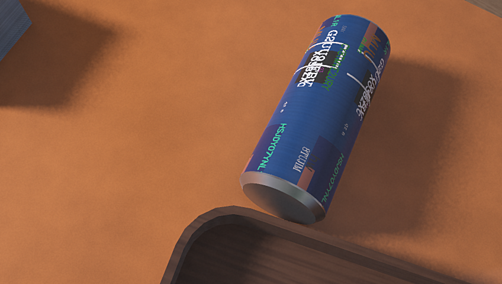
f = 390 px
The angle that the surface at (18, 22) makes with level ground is 90°.
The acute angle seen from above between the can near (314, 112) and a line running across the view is 64°.
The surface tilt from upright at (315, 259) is 90°.
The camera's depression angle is 65°.
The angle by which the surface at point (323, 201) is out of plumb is 39°.
